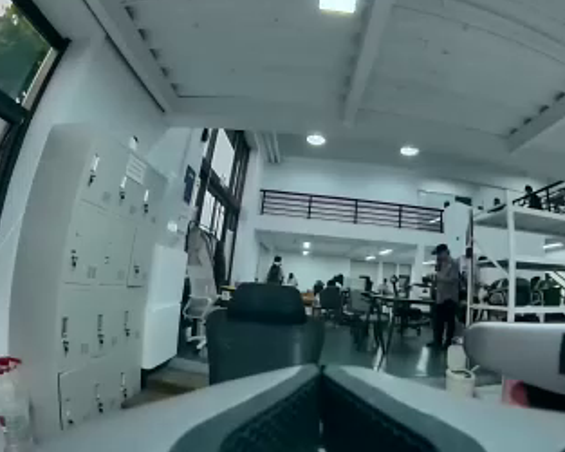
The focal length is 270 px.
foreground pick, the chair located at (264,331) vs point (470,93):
chair located at (264,331)
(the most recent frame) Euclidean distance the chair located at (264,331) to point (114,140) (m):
1.41
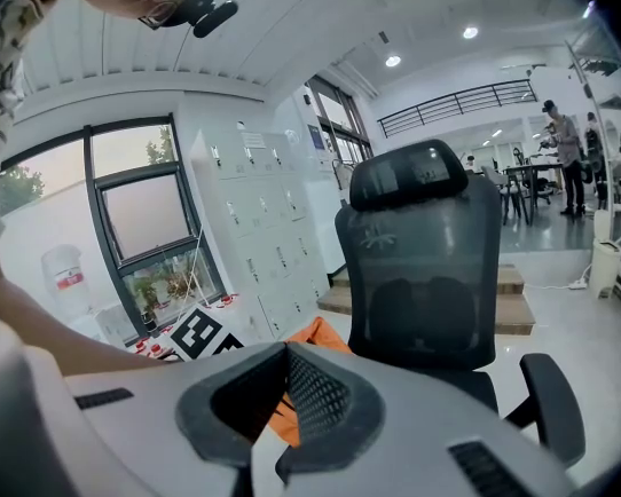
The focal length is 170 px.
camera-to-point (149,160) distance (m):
1.23
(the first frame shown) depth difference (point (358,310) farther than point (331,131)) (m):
0.90
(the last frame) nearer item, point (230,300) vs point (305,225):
point (230,300)
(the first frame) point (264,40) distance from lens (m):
1.91
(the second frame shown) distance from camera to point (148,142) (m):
1.20
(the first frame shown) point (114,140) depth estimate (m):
1.52
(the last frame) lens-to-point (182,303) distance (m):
1.46
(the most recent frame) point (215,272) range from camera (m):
1.67
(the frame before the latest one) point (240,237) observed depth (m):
5.12
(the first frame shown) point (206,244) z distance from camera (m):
3.76
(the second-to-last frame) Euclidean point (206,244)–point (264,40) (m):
2.66
